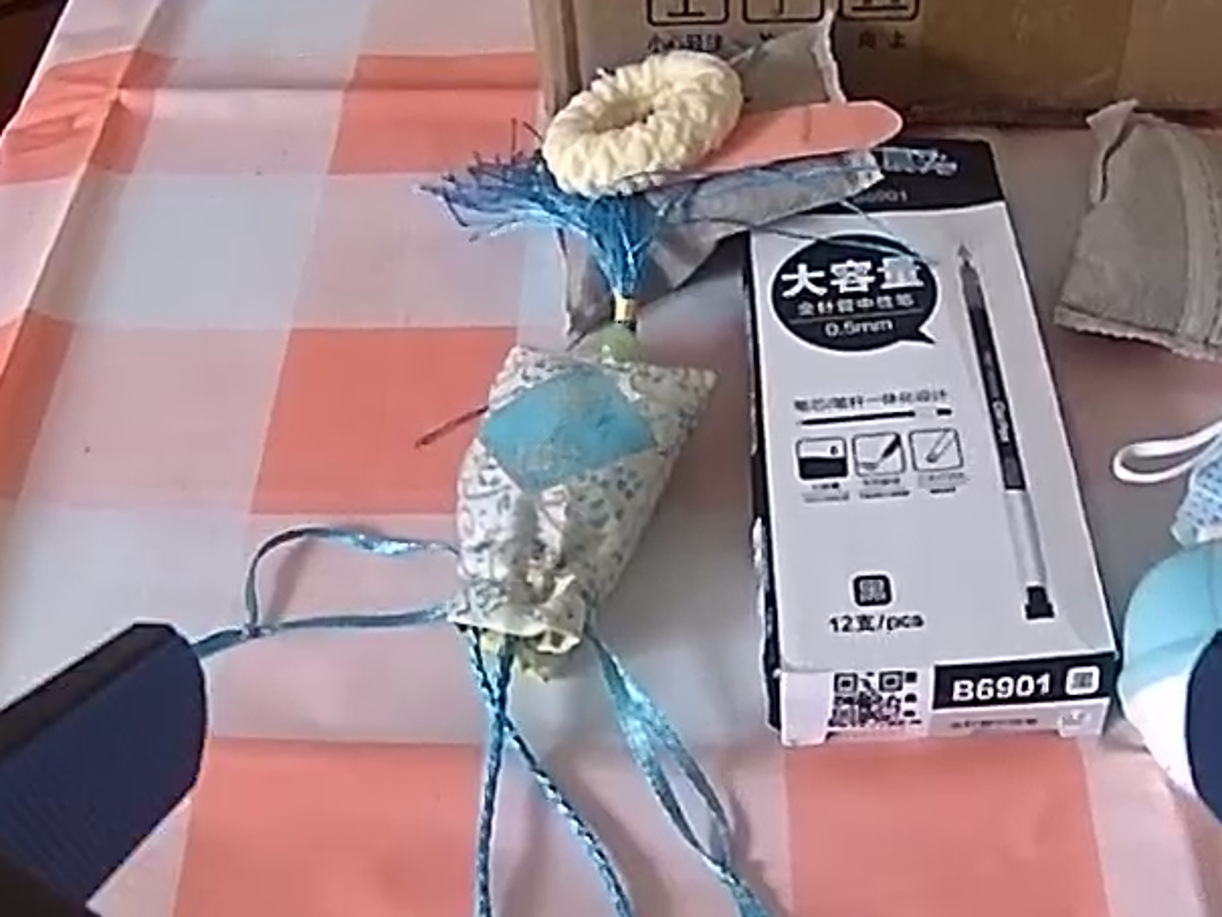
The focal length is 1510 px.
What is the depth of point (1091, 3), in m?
0.380
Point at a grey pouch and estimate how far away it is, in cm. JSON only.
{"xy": [1168, 243], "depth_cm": 34.5}
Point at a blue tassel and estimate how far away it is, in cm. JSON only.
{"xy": [538, 200], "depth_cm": 35.3}
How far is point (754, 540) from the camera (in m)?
0.291
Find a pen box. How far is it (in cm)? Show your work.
Pixel: (918, 445)
Endpoints: (755, 451), (1068, 432)
Apparent span = √((1068 - 755)² + (451 - 432)²) = 314 px
Physical span ≈ 6.4 cm
Distance = focal length × physical span / apparent span = 1510 × 6.4 / 314 = 30.8 cm
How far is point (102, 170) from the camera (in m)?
0.395
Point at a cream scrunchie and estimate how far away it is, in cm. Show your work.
Pixel: (639, 122)
Endpoints: (544, 159), (744, 89)
Apparent span = √((744 - 544)² + (159 - 89)²) = 212 px
Physical span ≈ 4.8 cm
Distance = focal length × physical span / apparent span = 1510 × 4.8 / 212 = 34.2 cm
